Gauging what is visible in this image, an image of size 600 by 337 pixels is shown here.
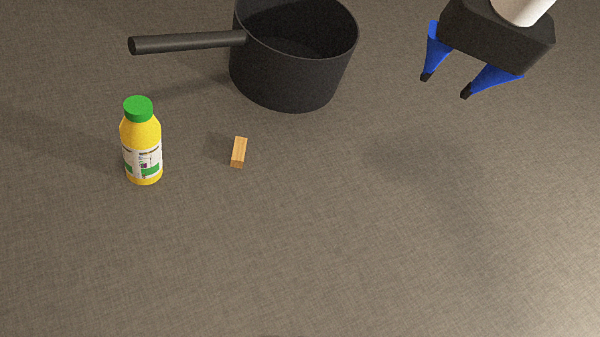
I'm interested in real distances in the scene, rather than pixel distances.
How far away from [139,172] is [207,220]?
0.104 meters

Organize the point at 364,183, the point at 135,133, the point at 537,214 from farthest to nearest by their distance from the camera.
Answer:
the point at 537,214, the point at 364,183, the point at 135,133

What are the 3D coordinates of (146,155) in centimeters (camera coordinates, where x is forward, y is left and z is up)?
(49.6, 18.2, 1.6)

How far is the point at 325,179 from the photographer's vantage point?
0.619 m

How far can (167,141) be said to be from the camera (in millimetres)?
592

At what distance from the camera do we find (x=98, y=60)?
2.136ft

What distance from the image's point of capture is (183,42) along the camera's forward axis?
529 mm

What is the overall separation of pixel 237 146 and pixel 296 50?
277 mm

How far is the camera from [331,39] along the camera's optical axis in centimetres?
74.7

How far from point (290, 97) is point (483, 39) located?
32.5cm

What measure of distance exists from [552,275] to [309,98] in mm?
451

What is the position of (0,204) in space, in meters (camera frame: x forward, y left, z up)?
(0.484, 0.349, -0.042)

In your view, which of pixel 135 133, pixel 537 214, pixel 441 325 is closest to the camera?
pixel 135 133

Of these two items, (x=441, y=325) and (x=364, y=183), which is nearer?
(x=441, y=325)

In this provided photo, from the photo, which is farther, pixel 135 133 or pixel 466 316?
pixel 466 316

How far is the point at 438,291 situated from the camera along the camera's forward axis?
554mm

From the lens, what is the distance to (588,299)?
604mm

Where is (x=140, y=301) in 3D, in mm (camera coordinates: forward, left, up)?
(458, 175, -146)

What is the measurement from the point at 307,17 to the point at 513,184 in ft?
1.519

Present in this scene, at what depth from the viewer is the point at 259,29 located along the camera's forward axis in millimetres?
757

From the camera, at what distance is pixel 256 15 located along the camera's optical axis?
28.53 inches

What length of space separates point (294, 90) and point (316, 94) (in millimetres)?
41

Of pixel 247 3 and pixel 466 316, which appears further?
pixel 247 3
